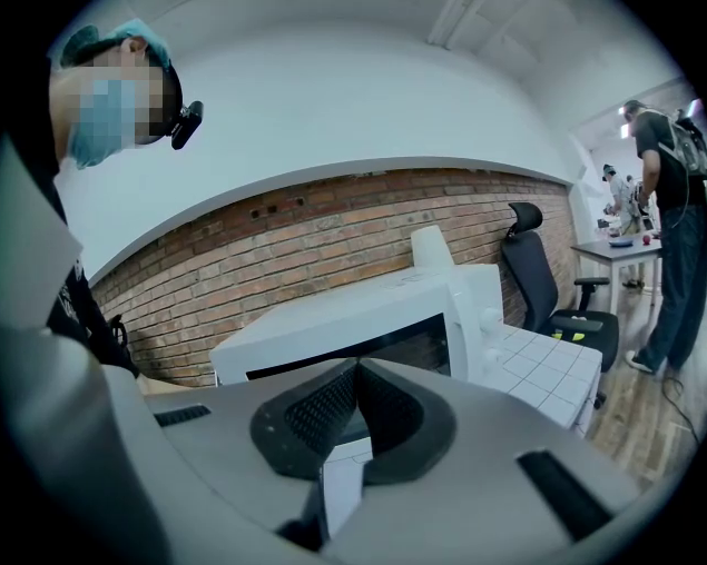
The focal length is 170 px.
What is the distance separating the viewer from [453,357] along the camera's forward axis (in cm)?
20.8

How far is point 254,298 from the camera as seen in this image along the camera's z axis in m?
0.629

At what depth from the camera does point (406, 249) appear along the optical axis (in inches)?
27.90

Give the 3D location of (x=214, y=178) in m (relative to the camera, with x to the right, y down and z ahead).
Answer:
(-0.509, -0.374, 0.450)

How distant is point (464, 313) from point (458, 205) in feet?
2.630

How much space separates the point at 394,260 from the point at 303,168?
0.502 metres

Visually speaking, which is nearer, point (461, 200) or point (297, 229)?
point (297, 229)

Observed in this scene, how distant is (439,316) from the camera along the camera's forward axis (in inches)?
8.15

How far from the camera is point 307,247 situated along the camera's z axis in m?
0.650

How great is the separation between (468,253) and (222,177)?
112.8 cm

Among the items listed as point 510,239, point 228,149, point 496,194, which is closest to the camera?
point 228,149

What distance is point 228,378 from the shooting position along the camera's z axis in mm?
186

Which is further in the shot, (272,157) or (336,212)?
(336,212)

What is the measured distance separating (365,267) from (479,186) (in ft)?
2.777

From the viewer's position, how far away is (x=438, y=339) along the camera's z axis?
21.1cm

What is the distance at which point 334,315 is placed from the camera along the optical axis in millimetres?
208

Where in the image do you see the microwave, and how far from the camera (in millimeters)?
[363, 321], 197 millimeters

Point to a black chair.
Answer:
(548, 280)

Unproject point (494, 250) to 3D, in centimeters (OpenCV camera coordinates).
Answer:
(81.2, -17.8, 78.7)
